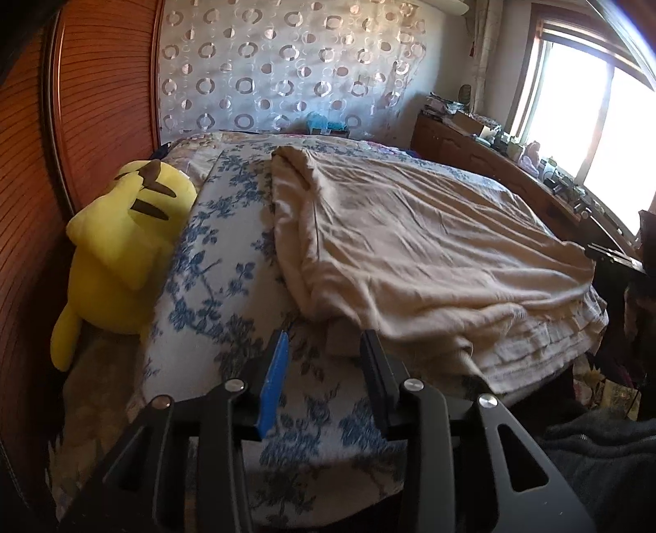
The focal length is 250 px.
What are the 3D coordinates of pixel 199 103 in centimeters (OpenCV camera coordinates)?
(-99.6, -132.2, 146.8)

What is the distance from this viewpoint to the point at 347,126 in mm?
1908

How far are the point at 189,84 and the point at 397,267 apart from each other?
7.015 ft

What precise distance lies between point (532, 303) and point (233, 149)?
18.85 inches

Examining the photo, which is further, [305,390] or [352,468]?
[305,390]

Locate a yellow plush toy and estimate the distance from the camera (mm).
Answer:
(123, 246), 272 mm

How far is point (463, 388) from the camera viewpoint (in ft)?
0.46

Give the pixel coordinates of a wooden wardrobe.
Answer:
(82, 103)

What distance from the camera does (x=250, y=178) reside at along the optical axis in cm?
30.1

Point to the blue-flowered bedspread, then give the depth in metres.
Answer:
(230, 246), 0.207 metres

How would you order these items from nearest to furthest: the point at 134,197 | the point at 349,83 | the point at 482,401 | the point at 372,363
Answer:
the point at 482,401, the point at 372,363, the point at 134,197, the point at 349,83

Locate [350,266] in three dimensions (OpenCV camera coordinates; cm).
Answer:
(1.8, -0.4, 18.5)

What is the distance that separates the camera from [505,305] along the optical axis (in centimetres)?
17.4

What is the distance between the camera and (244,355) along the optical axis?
144mm

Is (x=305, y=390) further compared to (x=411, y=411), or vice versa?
(x=305, y=390)

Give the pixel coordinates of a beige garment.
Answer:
[431, 254]

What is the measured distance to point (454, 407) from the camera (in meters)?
0.07

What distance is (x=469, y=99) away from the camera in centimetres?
163.6

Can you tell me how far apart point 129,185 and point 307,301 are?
1.323 ft

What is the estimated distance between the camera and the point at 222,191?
26.8 centimetres

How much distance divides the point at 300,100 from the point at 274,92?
9.08 inches
